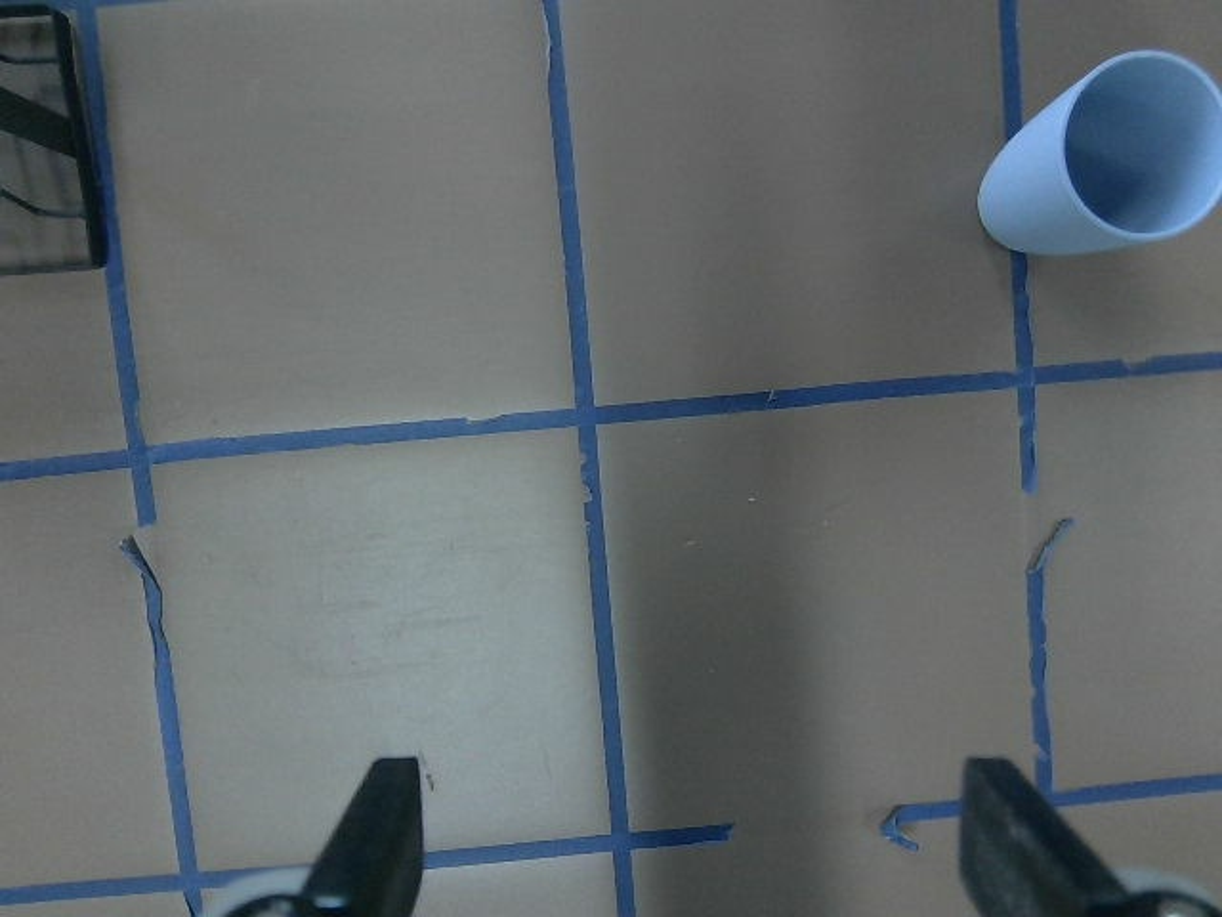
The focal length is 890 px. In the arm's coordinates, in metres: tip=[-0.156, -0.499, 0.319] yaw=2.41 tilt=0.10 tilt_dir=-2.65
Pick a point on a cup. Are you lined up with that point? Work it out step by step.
Cup: pixel (1114, 167)
Going straight down, the gripper lands at: (625, 553)
Error right in the image ≈ 0.248 m
Error up in the image ≈ 0.193 m
Image right, in the arm's axes = (cos(yaw), sin(yaw)) = (cos(2.41), sin(2.41)) = (-0.744, 0.668)
Image up, in the arm's axes = (-sin(yaw), cos(yaw)) = (-0.668, -0.744)
Move = error right × image right + error up × image up = 0.248 × (-0.744, 0.668) + 0.193 × (-0.668, -0.744) = (-0.313, 0.022) m
New position = tip + move = (-0.156, -0.499) + (-0.313, 0.022) = (-0.469, -0.477) m
Distance to move = √((-0.313)² + 0.022²) = 0.314 m
Lined up (within 0.02 m)? 0.314 ≥ 0.02, so no
